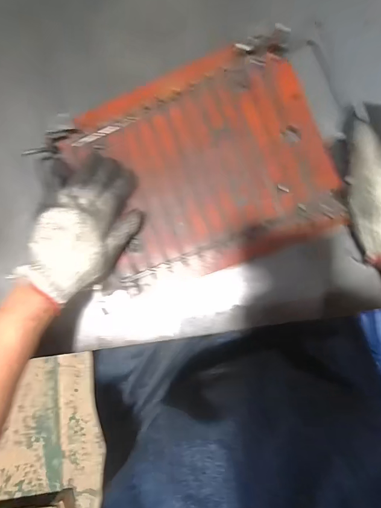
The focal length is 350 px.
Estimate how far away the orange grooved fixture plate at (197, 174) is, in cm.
40.6
